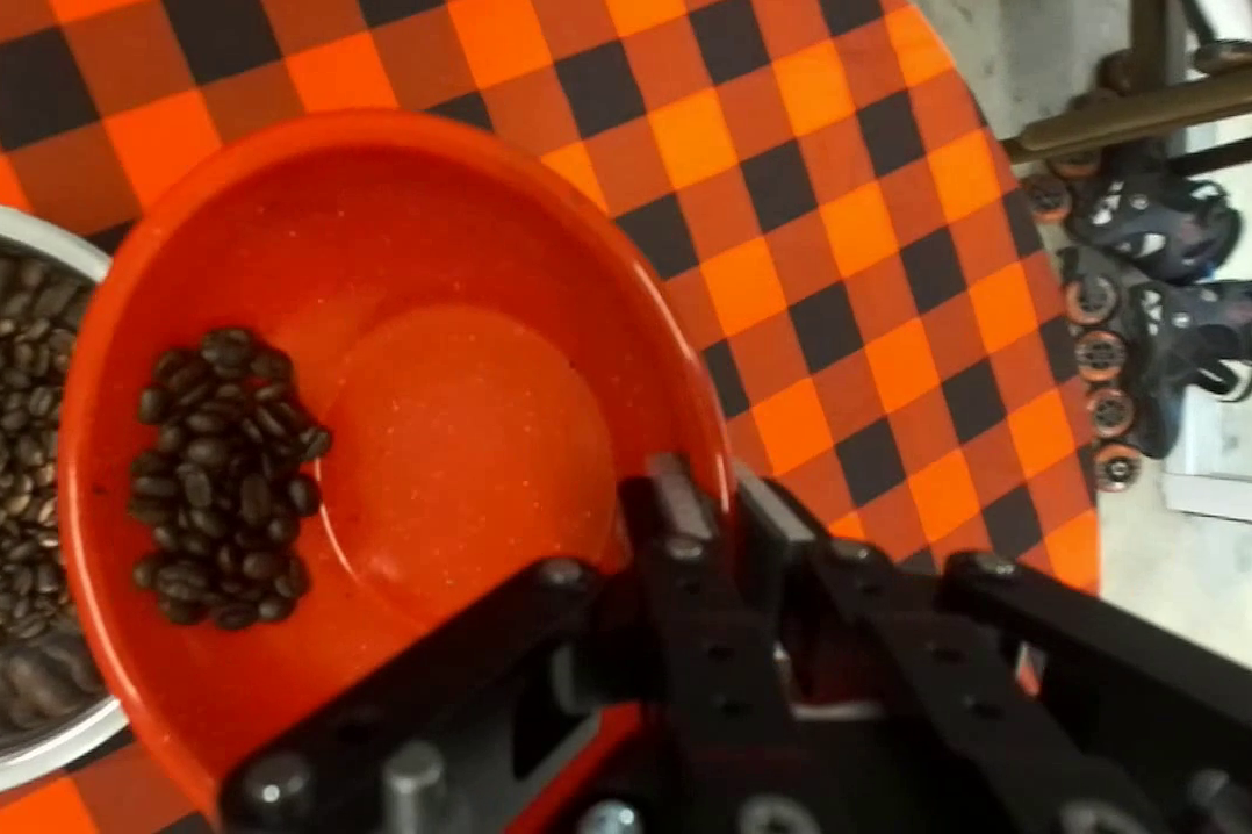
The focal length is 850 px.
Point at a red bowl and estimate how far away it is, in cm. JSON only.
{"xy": [368, 234], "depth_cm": 19.9}
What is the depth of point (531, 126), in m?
0.409
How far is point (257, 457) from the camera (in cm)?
20.9
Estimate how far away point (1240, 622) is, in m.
1.691
